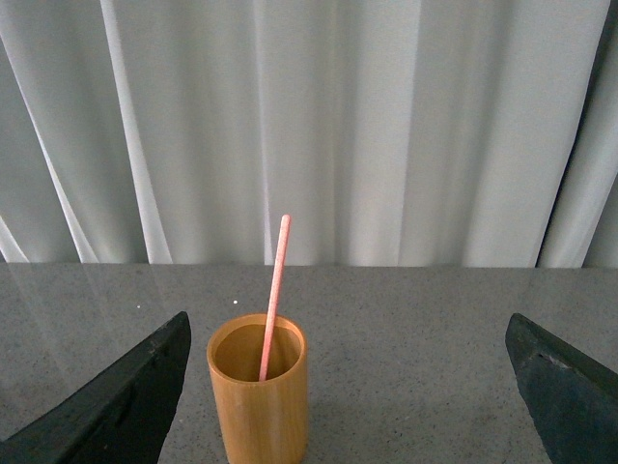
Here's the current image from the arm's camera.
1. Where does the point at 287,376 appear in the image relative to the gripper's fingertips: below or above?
The point at 287,376 appears below the gripper's fingertips in the image.
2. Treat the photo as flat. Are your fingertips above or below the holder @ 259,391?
The fingertips appear above the holder @ 259,391 in the photo.
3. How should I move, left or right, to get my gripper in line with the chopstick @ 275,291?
The chopstick @ 275,291? left.
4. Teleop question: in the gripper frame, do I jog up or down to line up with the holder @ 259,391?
For pointing at the holder @ 259,391, the required vertical shift in the gripper frame is down.
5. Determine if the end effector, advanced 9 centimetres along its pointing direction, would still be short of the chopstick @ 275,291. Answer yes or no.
Yes
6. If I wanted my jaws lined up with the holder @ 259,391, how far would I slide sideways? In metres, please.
Looks like 0.045 metres left.
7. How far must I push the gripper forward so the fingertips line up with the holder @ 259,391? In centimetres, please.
11.0 centimetres forward.
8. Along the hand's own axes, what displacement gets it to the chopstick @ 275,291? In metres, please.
Shift 0.038 metres left, 0.139 metres down and 0.191 metres forward.
